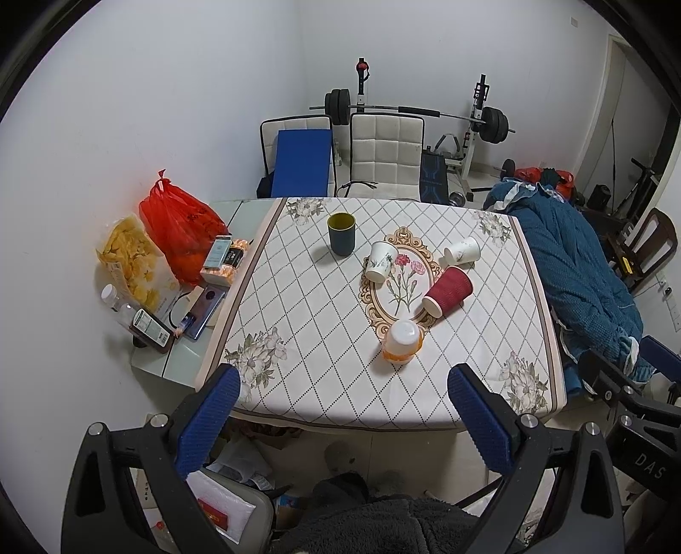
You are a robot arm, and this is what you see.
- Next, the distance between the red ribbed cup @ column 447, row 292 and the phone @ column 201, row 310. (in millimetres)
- approx 606mm
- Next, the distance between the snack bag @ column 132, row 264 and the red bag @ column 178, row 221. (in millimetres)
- approx 179mm
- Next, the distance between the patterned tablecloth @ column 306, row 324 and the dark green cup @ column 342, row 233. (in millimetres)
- approx 233mm
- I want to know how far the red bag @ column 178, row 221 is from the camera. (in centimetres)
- It's about 58.6cm away.
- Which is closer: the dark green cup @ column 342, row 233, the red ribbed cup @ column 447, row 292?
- That would be the red ribbed cup.
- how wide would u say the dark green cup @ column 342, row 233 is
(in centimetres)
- The dark green cup @ column 342, row 233: about 6.6cm.
